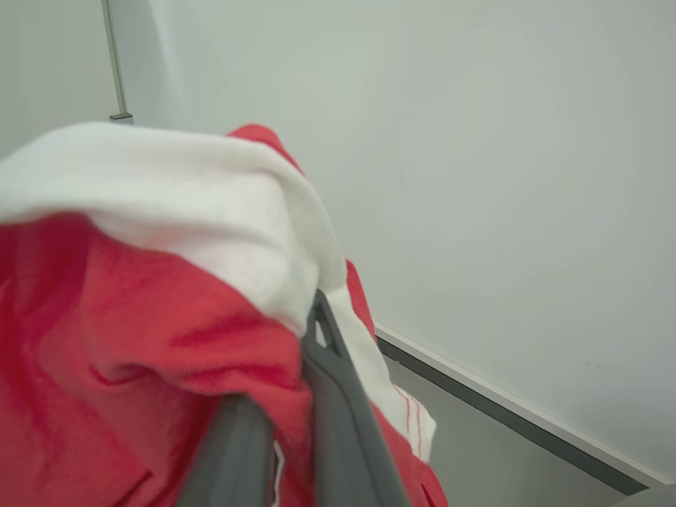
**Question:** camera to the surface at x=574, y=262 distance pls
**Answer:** about 42.7 cm

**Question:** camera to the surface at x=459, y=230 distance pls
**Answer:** about 48.2 cm

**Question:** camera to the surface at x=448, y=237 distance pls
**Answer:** about 49.4 cm

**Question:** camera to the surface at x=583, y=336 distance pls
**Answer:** about 44.8 cm

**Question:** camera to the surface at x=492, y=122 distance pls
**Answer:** about 41.9 cm

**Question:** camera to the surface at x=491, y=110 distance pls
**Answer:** about 41.5 cm

